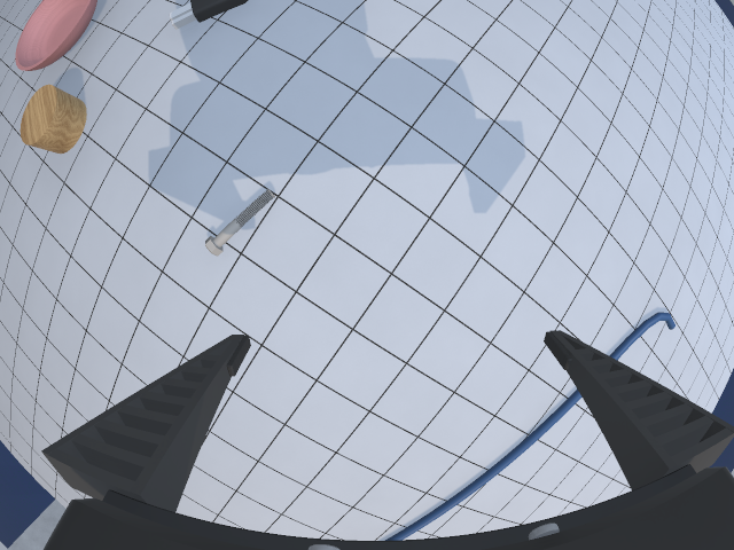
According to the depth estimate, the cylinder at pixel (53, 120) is 116 mm from the camera.
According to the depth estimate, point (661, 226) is 178 mm from the camera.
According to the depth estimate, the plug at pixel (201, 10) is 134 mm from the camera.
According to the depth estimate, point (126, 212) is 154 mm from the camera.
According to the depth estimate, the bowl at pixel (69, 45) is 121 mm from the camera.
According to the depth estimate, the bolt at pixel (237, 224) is 152 mm from the camera.
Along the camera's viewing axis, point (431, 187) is 164 mm out.
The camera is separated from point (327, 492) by 178 mm.
